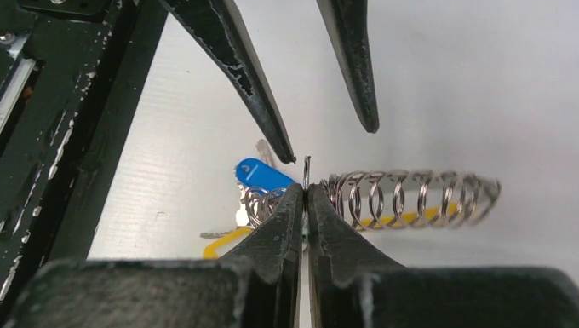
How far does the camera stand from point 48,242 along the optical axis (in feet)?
0.87

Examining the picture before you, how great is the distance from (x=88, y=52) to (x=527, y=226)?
0.38m

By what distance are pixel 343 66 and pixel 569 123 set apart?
28.7 cm

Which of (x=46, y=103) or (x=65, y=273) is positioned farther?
(x=46, y=103)

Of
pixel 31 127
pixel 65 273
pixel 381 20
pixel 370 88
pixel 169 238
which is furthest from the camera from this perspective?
pixel 381 20

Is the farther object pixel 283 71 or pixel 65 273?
pixel 283 71

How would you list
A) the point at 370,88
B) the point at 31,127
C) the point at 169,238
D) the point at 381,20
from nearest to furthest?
the point at 370,88
the point at 169,238
the point at 31,127
the point at 381,20

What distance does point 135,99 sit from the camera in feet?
1.01

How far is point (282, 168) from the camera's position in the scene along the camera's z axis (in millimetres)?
278

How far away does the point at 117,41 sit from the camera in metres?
0.32

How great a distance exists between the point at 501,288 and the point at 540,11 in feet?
1.40

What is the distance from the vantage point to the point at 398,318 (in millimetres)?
31

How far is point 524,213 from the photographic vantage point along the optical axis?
271mm

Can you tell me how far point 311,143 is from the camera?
0.29 meters

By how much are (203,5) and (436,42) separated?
0.28 meters

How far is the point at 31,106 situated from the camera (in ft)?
0.94

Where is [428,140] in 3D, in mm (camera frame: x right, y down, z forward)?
(114, -19, 291)

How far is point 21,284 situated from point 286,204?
0.23 metres

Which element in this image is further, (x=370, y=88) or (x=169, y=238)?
(x=169, y=238)

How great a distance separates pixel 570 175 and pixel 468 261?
4.75 inches

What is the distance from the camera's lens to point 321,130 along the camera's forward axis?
11.45 inches

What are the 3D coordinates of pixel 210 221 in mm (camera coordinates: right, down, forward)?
(-55, 40, 262)

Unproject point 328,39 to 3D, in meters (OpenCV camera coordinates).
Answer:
(0.035, -0.112, 0.324)
